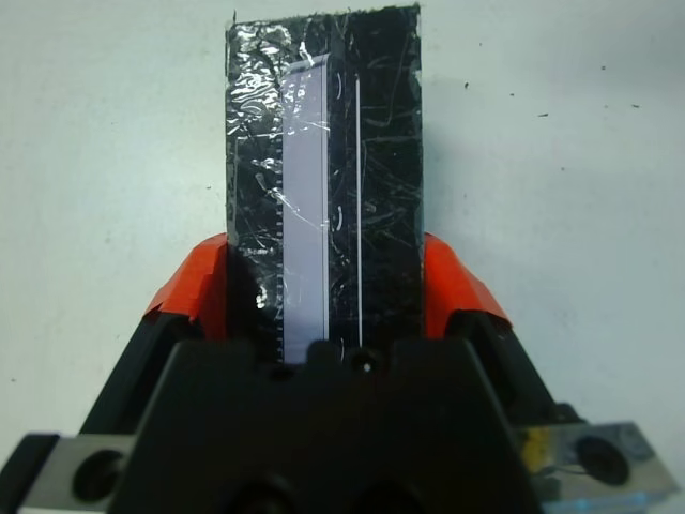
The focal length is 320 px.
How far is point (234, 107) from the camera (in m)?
0.108
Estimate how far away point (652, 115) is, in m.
0.146
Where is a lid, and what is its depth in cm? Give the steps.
Pixel: (321, 160)
Endpoints: (227, 187), (420, 183)
Size in pixels = √((420 - 227)² + (187 - 183)²) = 193 px
Actual size ≈ 6.3 cm
Distance from the camera = focal length · actual size / size in pixels = 320 · 6.3 / 193 = 10.4 cm
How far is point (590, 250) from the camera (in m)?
0.146
